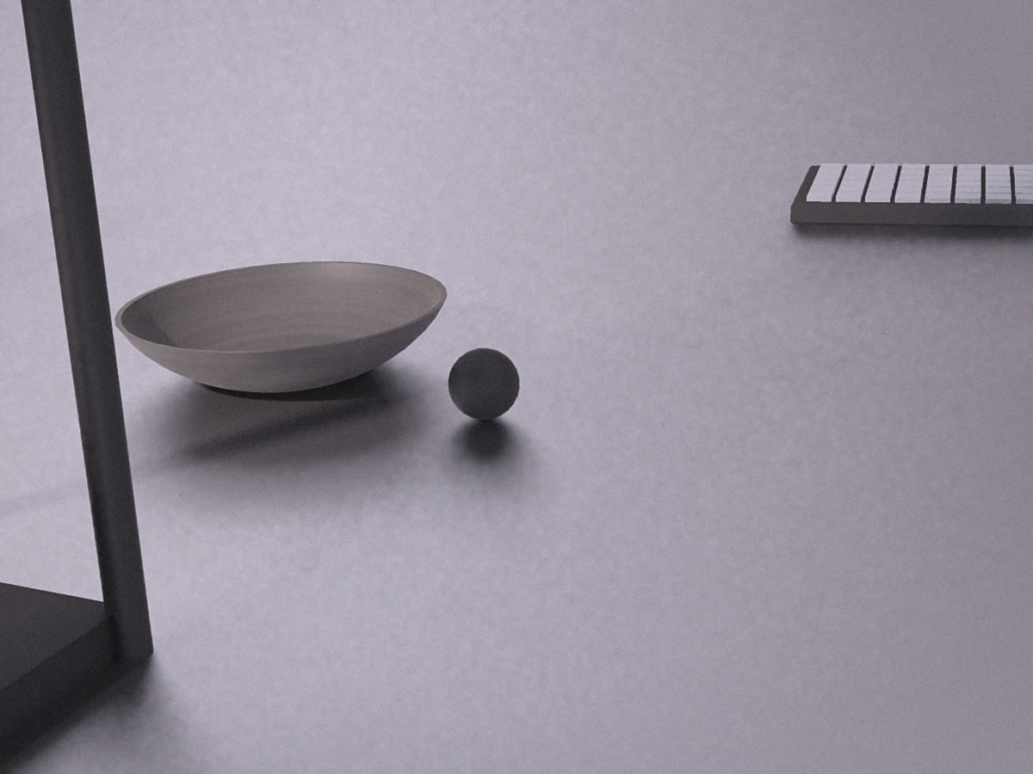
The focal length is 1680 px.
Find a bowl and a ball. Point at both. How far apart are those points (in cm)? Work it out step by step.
Bowl: pixel (282, 322), depth ≈ 91.0 cm
Ball: pixel (484, 383), depth ≈ 75.4 cm
Offset in the image plane ≈ 11.7 cm
Depth offset = 91.0 − 75.4 = 15.6 cm
Distance = √(offset in the image plane² + depth offset²) = √(11.7² + 15.6²) = 19.5 cm
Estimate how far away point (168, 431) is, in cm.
77.9
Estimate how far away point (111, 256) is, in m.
1.110
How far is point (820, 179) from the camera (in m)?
1.159
